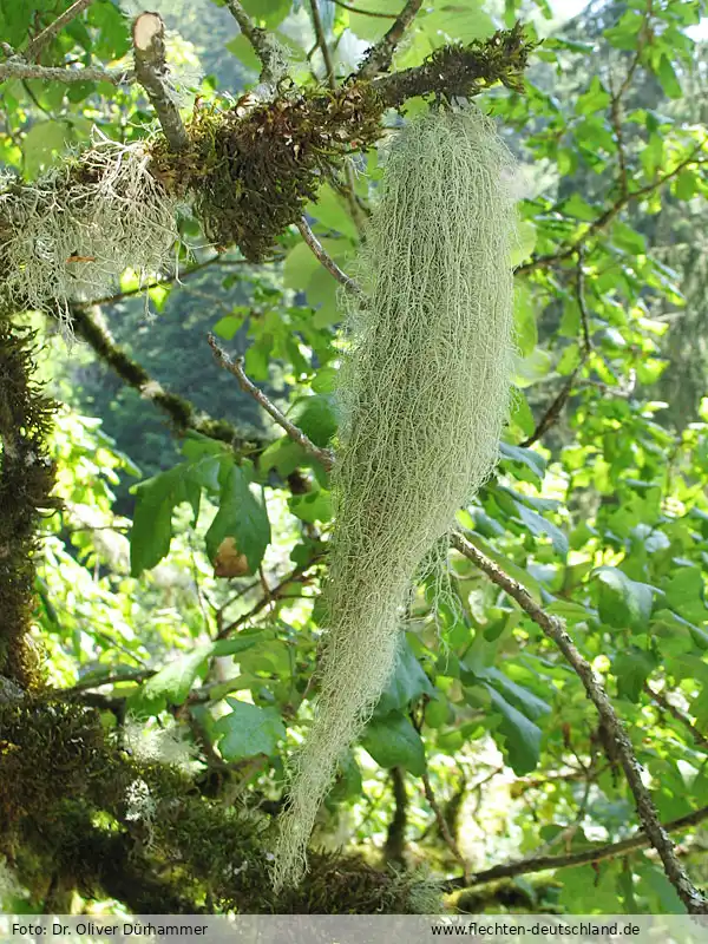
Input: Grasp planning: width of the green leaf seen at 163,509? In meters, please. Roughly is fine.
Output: About 0.04 meters.
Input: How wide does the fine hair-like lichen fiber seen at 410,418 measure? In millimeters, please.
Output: My estimate is 72 millimeters.
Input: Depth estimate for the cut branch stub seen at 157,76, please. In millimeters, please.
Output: About 528 millimeters from the camera.
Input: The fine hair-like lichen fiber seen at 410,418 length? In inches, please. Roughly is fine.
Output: Maybe 14 inches.
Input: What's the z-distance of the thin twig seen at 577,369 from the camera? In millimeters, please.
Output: Around 905 millimeters.
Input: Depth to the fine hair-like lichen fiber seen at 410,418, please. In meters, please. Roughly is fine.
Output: About 0.58 meters from the camera.
